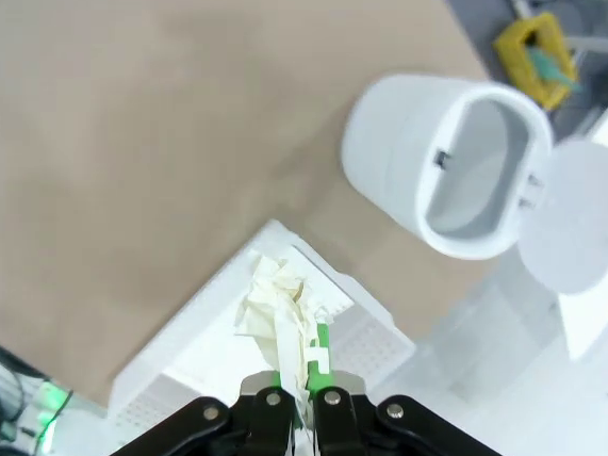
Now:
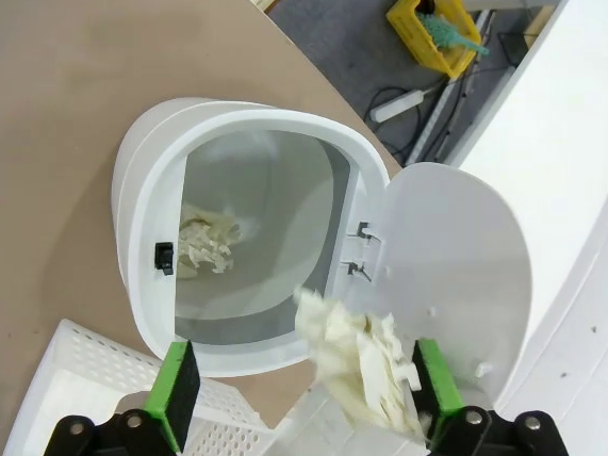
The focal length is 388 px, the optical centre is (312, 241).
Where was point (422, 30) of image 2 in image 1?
[524, 60]
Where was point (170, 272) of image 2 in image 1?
[443, 169]
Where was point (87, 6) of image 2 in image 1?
out of view
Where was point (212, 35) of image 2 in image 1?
[428, 35]
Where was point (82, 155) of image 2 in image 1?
[330, 93]
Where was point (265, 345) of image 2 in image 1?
[464, 242]
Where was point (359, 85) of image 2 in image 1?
hidden
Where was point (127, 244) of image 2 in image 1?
[425, 142]
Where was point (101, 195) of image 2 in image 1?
[335, 127]
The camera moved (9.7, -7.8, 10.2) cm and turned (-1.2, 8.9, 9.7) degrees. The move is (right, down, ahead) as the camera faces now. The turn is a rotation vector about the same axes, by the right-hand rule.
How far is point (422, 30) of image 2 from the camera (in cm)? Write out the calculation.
In image 1: (524, 60)
Lens distortion: too large to triangulate
Depth ≈ 122.4 cm
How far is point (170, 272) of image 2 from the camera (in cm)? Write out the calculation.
In image 1: (443, 169)
Lens distortion: too large to triangulate
Depth ≈ 15.4 cm
